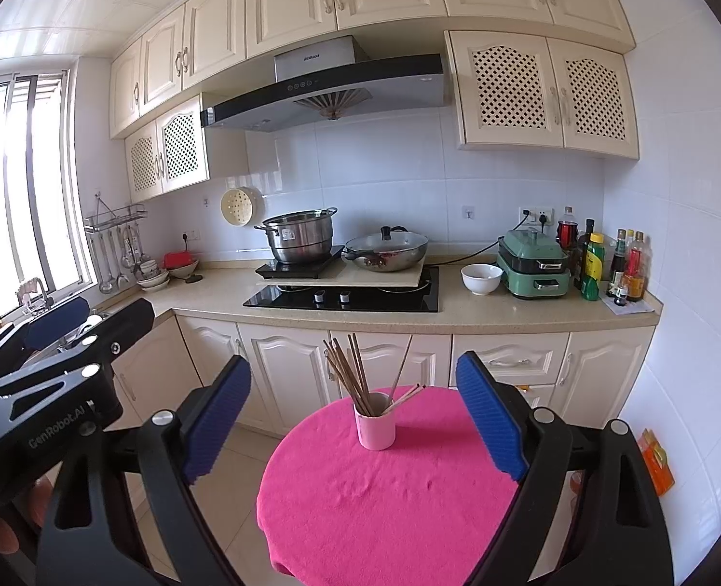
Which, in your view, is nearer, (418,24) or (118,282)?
(418,24)

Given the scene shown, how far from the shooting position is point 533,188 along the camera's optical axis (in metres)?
1.132

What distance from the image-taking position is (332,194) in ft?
4.591

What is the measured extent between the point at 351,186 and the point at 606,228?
4.221ft

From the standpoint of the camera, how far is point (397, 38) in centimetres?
78.8

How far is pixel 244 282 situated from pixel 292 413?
684 millimetres

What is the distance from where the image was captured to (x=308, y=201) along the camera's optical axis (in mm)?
1447

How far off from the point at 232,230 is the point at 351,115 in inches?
37.78

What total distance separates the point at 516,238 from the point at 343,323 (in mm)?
703

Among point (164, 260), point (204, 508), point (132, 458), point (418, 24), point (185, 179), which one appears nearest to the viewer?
point (132, 458)

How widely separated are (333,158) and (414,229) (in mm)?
518

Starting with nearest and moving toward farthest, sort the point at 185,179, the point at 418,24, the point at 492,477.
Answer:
the point at 492,477
the point at 418,24
the point at 185,179

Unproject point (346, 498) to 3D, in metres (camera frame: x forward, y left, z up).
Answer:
(0.466, 0.024, -0.392)

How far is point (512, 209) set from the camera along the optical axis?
3.923 feet

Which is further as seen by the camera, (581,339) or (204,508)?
(204,508)

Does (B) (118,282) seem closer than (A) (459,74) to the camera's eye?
No

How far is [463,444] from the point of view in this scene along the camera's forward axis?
0.556 m

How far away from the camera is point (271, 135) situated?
1.348m

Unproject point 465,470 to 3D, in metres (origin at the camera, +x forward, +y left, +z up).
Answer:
(0.493, -0.210, -0.356)

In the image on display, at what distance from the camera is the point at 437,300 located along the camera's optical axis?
101.7cm

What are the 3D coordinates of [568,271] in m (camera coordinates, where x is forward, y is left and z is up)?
(0.845, -0.721, 0.064)

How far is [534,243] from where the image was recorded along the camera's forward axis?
907 mm

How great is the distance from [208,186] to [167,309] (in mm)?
819
